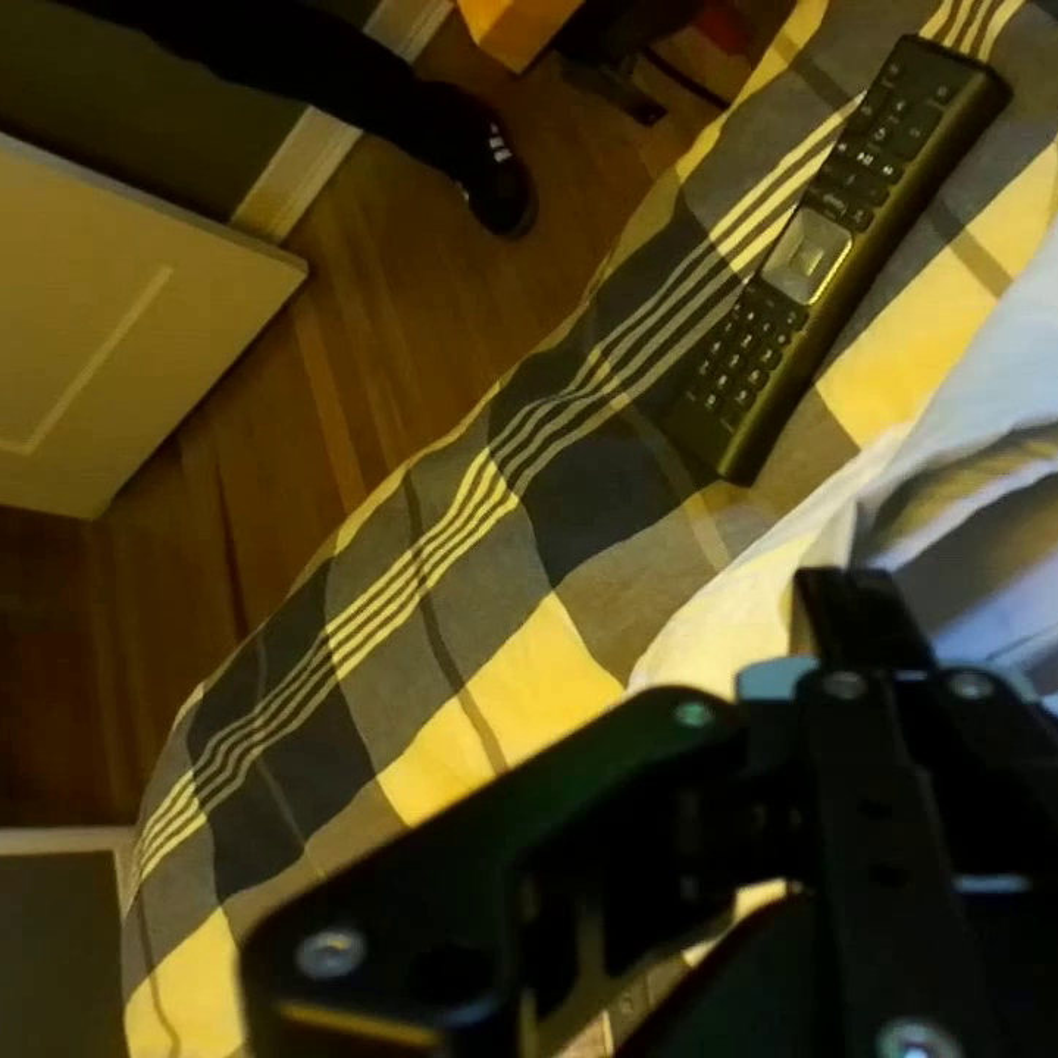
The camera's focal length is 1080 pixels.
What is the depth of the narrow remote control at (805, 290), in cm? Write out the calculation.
Actual size ≈ 18.5 cm
Edge pixels: (695, 455), (962, 56)
Apparent size = √((962 - 695)² + (455 - 56)²) = 480 px
Depth = focal length · actual size / apparent size = 1080 · 18.5 / 480 = 41.6 cm
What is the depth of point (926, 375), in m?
0.41
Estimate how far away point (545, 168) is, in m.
1.64
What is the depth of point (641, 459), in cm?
49.1
